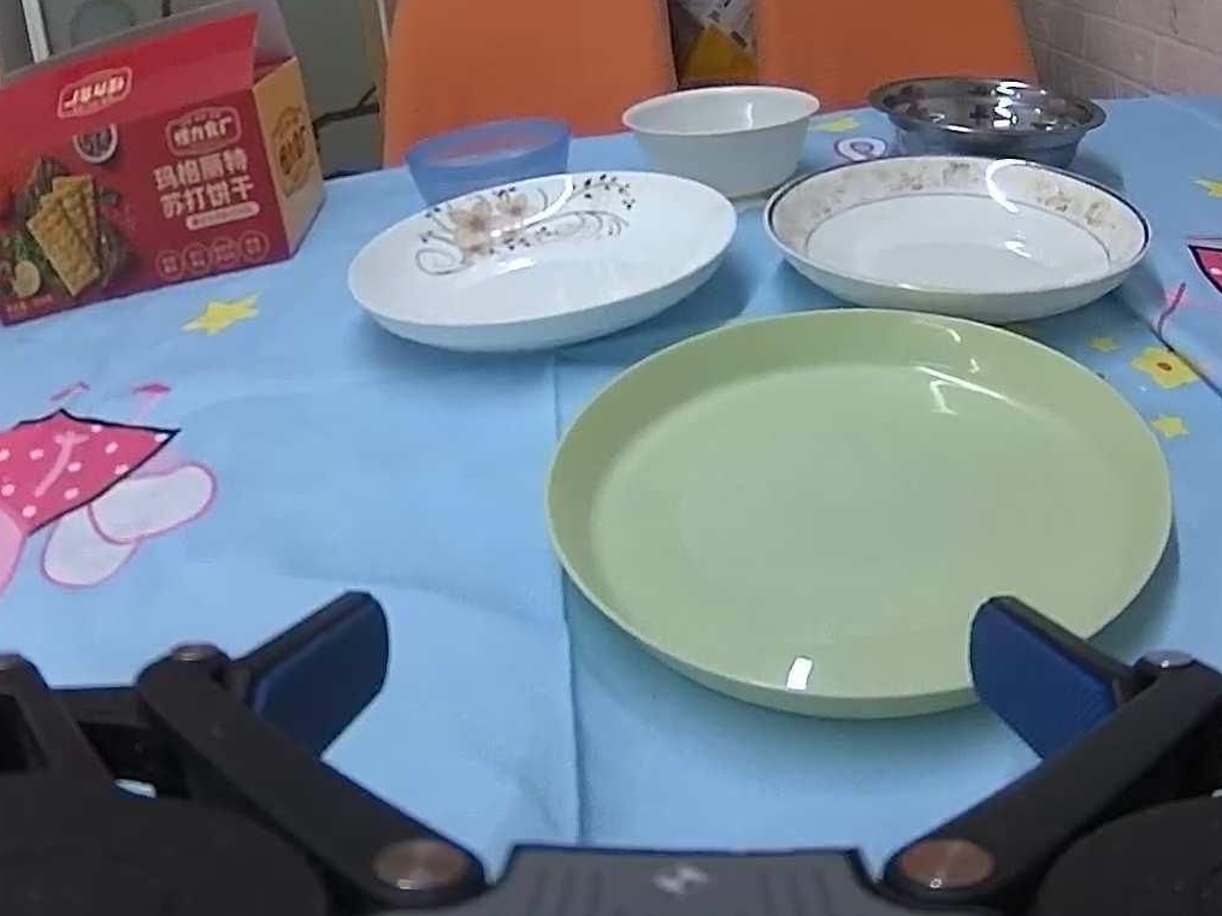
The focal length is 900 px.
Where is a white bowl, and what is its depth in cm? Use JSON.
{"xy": [730, 136], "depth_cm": 47.4}
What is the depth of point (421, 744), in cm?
19.8
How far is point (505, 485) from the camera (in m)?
0.290
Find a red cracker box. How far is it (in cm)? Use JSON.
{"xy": [148, 158], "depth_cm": 45.6}
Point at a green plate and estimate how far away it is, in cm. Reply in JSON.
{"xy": [796, 506], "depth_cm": 27.0}
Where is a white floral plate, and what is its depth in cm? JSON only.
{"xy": [542, 260], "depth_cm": 45.2}
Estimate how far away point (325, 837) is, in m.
0.061
